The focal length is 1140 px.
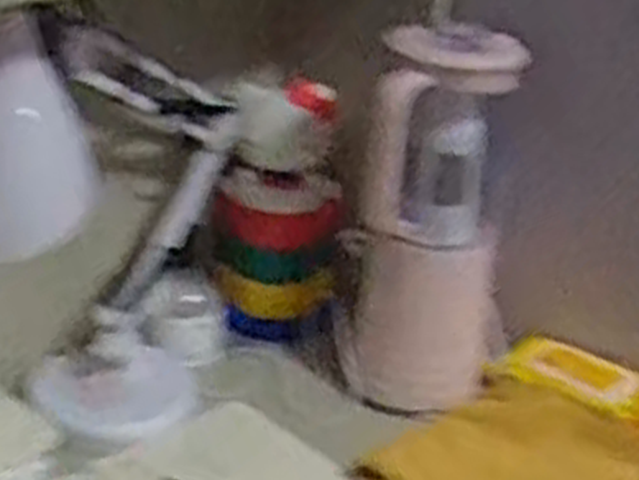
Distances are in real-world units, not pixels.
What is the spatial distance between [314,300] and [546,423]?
276 mm

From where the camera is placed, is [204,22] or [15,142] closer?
[15,142]

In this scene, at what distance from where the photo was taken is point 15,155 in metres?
0.86

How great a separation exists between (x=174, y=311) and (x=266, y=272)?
110mm

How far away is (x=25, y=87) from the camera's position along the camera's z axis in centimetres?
84.5

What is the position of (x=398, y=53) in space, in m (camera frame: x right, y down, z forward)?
(0.069, -0.163, 0.990)

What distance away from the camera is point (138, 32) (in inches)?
44.16

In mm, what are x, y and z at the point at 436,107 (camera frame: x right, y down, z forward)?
(100, -114, 975)

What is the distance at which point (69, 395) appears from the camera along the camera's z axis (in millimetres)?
1034

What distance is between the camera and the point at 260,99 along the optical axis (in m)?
1.15

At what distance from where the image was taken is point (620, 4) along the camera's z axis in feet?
3.48

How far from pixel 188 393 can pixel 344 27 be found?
0.38m

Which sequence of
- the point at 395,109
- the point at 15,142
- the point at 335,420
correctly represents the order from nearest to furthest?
the point at 15,142 < the point at 395,109 < the point at 335,420

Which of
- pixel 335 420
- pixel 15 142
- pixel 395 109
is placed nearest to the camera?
pixel 15 142

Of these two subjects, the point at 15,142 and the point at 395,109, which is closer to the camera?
the point at 15,142

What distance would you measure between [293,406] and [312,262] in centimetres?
15.9

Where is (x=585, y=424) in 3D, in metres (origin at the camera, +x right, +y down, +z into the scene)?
(0.242, 0.168, 1.029)

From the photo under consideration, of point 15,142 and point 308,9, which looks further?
point 308,9

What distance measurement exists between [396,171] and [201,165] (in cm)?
21.7

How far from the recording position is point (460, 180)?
3.322 feet

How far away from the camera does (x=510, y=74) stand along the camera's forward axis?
0.94 m

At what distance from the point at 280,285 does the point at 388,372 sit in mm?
158

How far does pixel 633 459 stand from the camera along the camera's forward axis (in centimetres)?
100.5
